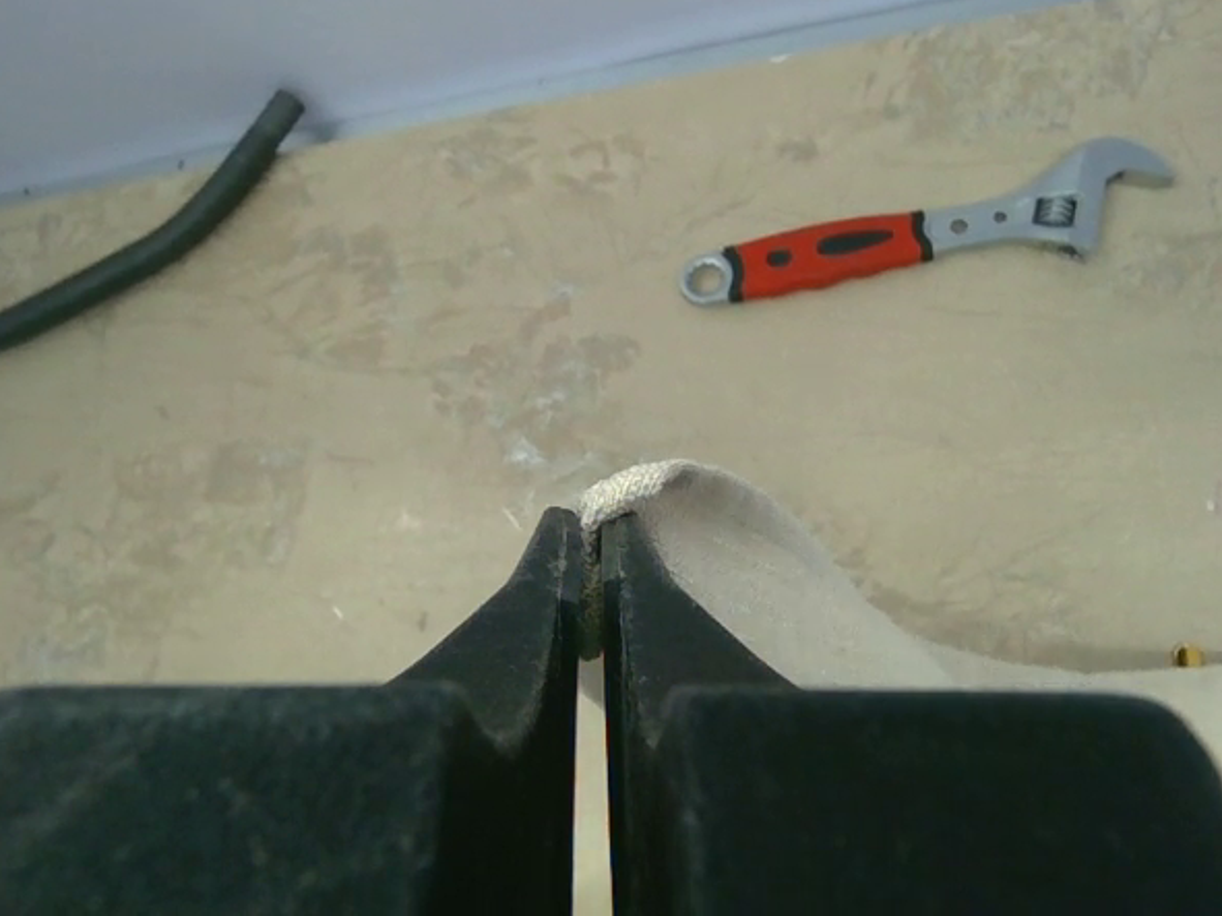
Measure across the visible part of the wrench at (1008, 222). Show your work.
Physical size ≈ 23.3 cm
Edges: (733, 303), (1171, 175)
Size in the image = √((1171 − 733)² + (303 − 175)²) = 456 px
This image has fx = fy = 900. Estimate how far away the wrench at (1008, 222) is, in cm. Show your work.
Distance from the camera = focal length × physical size ÷ size in the image = 900 × 23.3 ÷ 456 = 46.0 cm
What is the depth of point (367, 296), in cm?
57.0
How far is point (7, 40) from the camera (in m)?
0.572
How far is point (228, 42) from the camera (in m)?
0.577
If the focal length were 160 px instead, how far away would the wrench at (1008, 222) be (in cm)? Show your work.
Distance from the camera = focal length × physical size ÷ size in the image = 160 × 23.3 ÷ 456 = 8.2 cm
